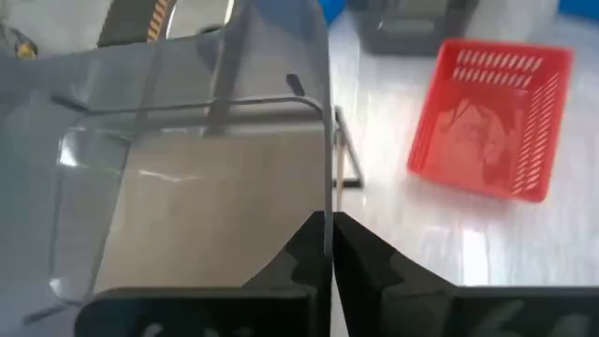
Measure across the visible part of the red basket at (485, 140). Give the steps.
True size ≈ 16.3 cm
Edge pixels: (475, 190), (504, 43)
Apparent size = √((504 − 475)² + (190 − 43)²) = 150 px
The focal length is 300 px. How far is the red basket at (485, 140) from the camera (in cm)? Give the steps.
Depth = focal length × true size / apparent size = 300 × 16.3 / 150 = 32.6 cm
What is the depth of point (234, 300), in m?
0.035
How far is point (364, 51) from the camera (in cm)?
42.9
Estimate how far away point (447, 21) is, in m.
0.347
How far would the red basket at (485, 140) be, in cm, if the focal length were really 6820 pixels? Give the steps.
Depth = focal length × true size / apparent size = 6820 × 16.3 / 150 = 741.1 cm
